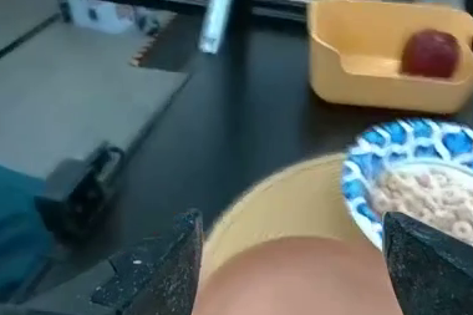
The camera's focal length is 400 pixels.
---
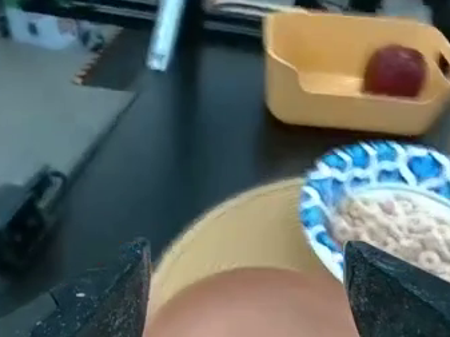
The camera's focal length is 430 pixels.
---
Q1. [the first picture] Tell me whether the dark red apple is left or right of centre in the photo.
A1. Right

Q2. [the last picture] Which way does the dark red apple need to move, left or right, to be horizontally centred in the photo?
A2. Left

